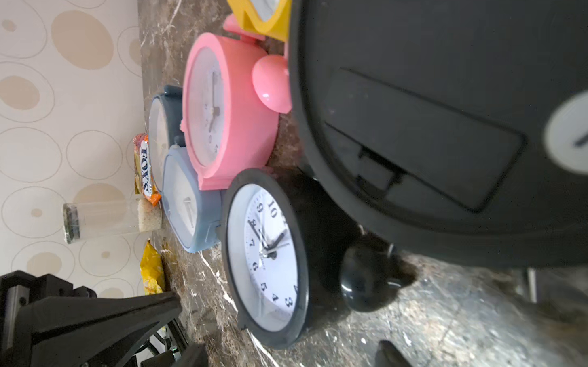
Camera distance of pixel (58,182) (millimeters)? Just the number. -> 580
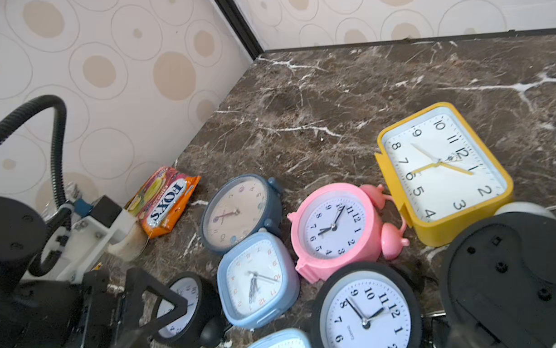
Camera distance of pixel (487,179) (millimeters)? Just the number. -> 293
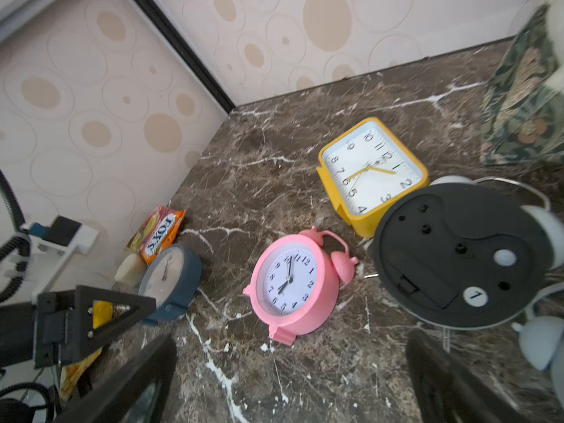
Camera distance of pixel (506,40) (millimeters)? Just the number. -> 333
